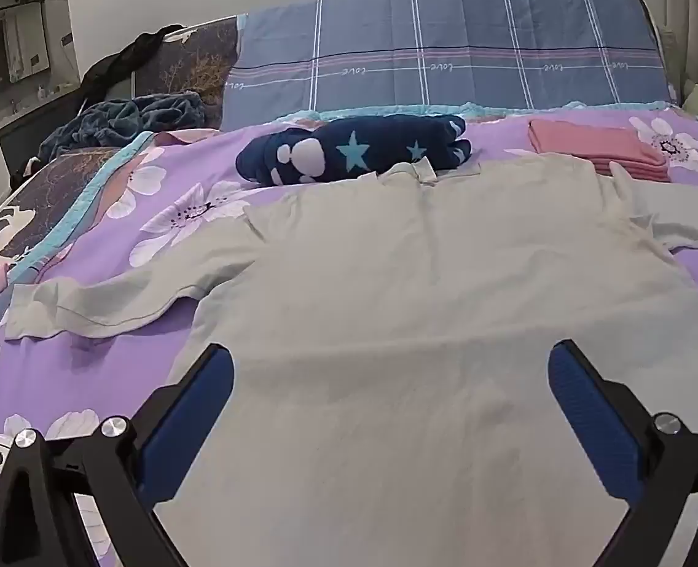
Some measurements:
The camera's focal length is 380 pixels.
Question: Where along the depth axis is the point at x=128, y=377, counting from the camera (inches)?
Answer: 11.8 inches.

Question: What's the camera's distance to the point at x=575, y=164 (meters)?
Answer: 0.419 meters.

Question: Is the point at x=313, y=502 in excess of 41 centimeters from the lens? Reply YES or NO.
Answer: NO.

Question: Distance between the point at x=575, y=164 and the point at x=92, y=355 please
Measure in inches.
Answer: 24.7 inches.

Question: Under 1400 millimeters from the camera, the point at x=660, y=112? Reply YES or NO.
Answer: YES.

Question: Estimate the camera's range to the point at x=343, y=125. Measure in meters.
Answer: 0.539 meters.

